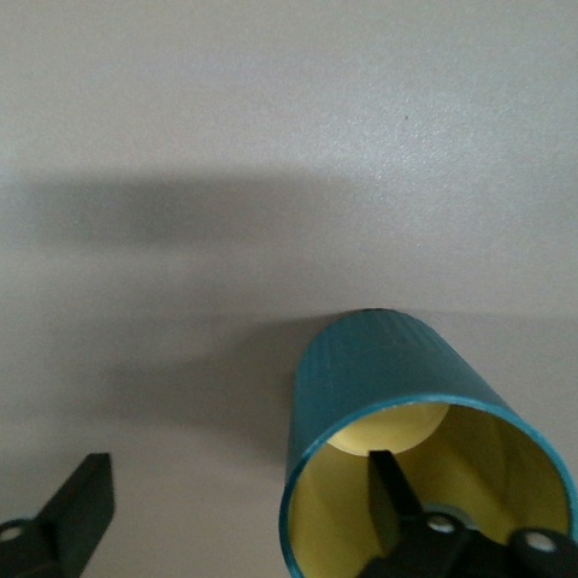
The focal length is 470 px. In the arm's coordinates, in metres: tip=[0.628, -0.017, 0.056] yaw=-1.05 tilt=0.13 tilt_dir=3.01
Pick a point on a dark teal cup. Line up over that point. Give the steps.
Dark teal cup: at (390, 375)
Going straight down, the gripper lands at: (257, 391)
Gap right in the picture: about 0.048 m
Gap up in the picture: about 0.038 m
Picture right, in the arm's axes = (cos(yaw), sin(yaw)) = (cos(-1.05), sin(-1.05)) = (0.498, -0.867)
Picture up, in the arm's axes = (-sin(yaw), cos(yaw)) = (0.867, 0.498)
Move = gap right * picture right + gap up * picture up = 0.048 * (0.498, -0.867) + 0.038 * (0.867, 0.498) = (0.057, -0.023) m
Goal = tip + move = (0.628, -0.017) + (0.057, -0.023) = (0.685, -0.040) m
Distance to move = sqrt(0.057^2 + (-0.023)^2) = 0.061 m
Lined up to begin with (within 0.02 m)? 0.061 >= 0.02, so no
